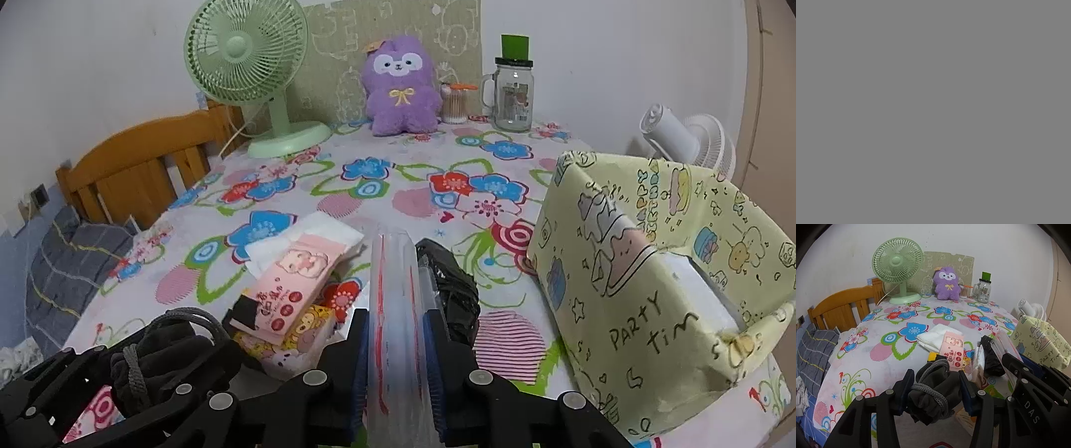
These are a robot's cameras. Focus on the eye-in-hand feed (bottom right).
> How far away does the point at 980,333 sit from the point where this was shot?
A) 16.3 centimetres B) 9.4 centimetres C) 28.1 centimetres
C) 28.1 centimetres
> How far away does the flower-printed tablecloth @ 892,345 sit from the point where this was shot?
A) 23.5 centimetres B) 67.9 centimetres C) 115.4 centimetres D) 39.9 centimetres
A) 23.5 centimetres
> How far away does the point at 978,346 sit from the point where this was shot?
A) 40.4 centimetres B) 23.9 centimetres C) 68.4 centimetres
B) 23.9 centimetres
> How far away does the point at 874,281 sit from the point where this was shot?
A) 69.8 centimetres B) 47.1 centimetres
B) 47.1 centimetres
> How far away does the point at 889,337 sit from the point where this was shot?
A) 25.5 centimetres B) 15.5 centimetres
A) 25.5 centimetres
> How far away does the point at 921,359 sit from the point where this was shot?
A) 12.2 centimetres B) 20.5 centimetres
B) 20.5 centimetres
